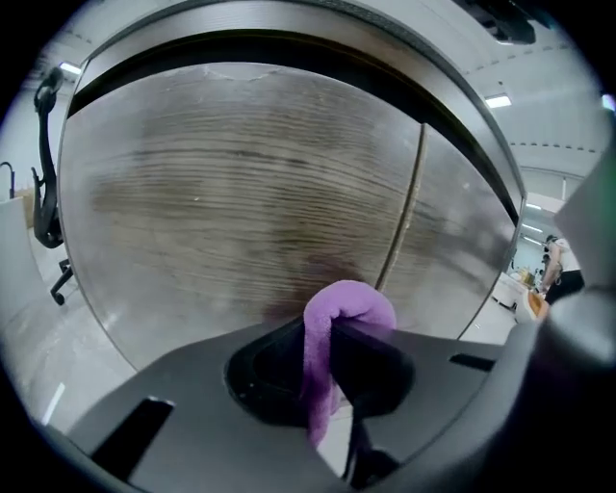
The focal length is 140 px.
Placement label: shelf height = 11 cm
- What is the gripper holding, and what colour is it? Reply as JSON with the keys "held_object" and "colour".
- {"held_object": "cloth", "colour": "purple"}
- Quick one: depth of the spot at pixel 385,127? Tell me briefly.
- 7.3 centimetres or so.
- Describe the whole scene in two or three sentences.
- A wide fisheye view shows a dark gripper with a soft purple cloth in front of a large panel with a streaky, wood-grain look and a metallic frame. A black robot arm stands off to the left, and a person is visible in the background on the right. The room is bright, with white walls and ceiling lights.
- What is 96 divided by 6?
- 16
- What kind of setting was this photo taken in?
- A bright indoor workspace
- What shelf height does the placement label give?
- 11 cm
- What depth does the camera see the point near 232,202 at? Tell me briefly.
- Looks like 7.5 centimetres.
